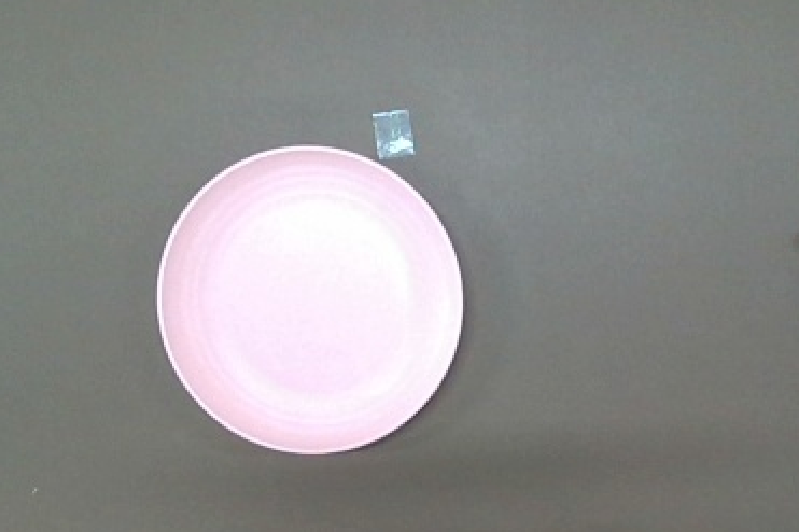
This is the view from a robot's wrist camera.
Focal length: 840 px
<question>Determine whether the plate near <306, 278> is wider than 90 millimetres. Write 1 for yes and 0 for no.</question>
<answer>1</answer>
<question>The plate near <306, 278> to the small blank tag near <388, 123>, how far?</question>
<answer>A straight line from the plate near <306, 278> to the small blank tag near <388, 123> would be 11.5 centimetres long.</answer>
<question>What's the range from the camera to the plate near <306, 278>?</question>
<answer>The plate near <306, 278> is at a depth of 55.2 centimetres.</answer>
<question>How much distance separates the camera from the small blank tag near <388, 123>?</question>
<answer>The depth of the small blank tag near <388, 123> is 54.5 centimetres.</answer>
